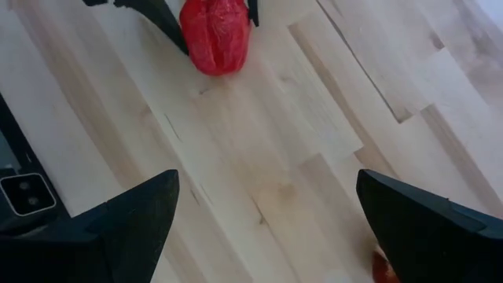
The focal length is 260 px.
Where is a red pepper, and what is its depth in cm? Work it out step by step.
Pixel: (214, 19)
Edges: (185, 37), (248, 37)
Span in pixels = 248 − 185 = 63 px
Real span ≈ 6.0 cm
Depth = focal length × real span / span in pixels = 260 × 6.0 / 63 = 24.8 cm
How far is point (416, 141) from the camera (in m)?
0.272
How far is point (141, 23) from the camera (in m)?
0.292
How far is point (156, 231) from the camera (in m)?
0.087
